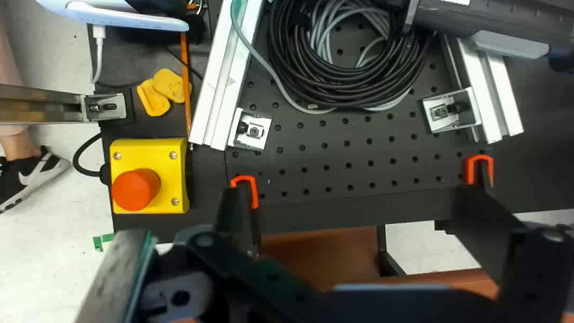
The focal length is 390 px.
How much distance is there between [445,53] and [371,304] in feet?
1.380

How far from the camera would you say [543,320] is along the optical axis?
7.8 cm

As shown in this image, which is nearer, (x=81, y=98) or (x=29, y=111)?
(x=29, y=111)

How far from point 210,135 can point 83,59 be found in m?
1.054

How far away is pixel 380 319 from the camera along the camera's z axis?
0.081 metres

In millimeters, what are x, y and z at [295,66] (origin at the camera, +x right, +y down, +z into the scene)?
(9, -105, 432)

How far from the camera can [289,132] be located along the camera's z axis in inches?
18.34

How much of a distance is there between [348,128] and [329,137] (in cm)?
2.5

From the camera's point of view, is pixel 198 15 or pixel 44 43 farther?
pixel 44 43

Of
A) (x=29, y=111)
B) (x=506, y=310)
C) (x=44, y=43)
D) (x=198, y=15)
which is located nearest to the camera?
(x=506, y=310)

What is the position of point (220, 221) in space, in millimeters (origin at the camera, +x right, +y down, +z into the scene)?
(-22, 20, 127)

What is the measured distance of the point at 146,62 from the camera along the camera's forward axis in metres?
0.462

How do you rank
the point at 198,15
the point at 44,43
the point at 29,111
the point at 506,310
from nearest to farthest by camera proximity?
1. the point at 506,310
2. the point at 29,111
3. the point at 198,15
4. the point at 44,43

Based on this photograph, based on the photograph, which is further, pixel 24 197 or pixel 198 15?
pixel 24 197

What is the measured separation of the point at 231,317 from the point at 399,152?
1.318 feet

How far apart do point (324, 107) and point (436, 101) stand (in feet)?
0.423

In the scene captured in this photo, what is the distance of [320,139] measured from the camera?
1.532ft

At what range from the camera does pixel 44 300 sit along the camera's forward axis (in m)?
1.354

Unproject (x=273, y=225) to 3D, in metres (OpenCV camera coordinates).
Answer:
(-0.017, 0.079, 0.481)

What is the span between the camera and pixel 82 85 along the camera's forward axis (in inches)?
49.74

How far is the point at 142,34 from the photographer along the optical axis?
17.98 inches

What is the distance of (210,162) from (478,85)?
1.026 ft

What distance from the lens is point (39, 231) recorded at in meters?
1.325
